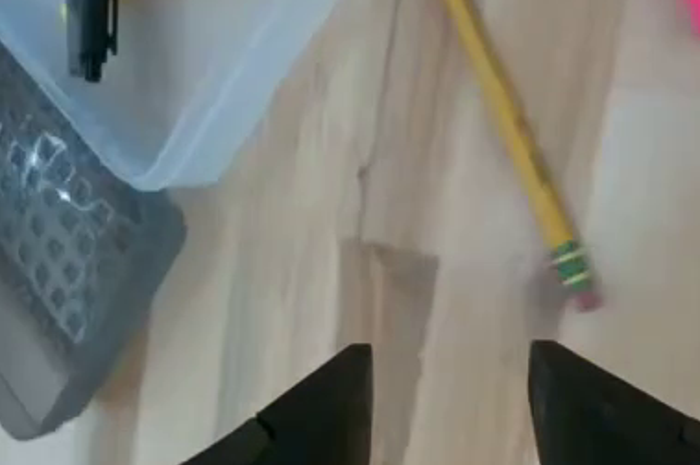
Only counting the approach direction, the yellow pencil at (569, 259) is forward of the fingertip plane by 7.1 cm.
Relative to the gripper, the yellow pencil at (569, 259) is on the right.
